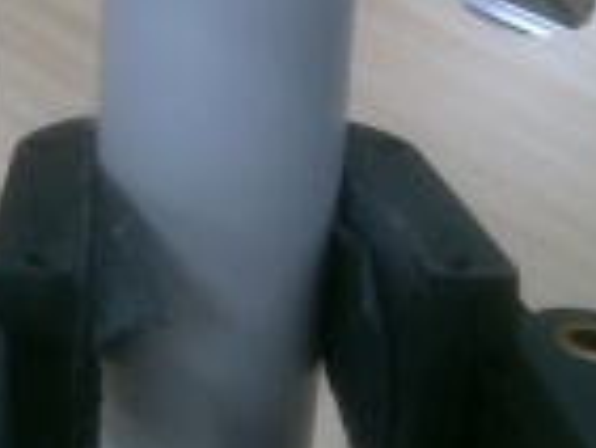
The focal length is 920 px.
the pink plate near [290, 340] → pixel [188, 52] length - Pink plate not visible.
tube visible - Yes.
